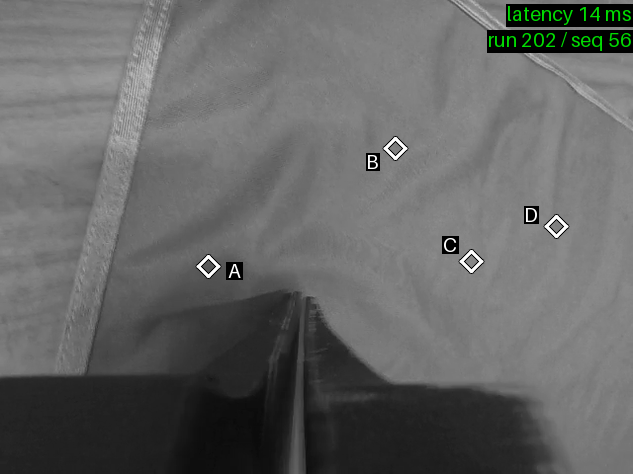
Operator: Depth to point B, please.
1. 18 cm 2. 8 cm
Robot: 1.
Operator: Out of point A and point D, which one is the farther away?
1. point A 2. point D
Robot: 2.
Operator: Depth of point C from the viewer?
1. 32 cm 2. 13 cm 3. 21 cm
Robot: 3.
